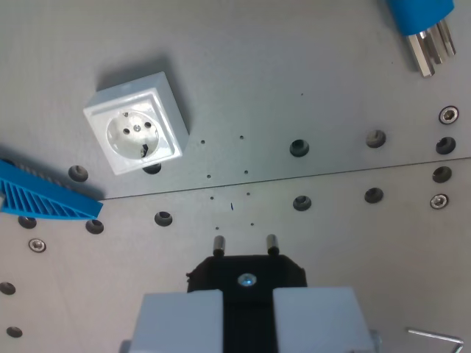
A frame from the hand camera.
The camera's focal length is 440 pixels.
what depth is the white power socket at 15 inches
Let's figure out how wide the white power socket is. 3 inches
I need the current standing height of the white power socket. 2 inches
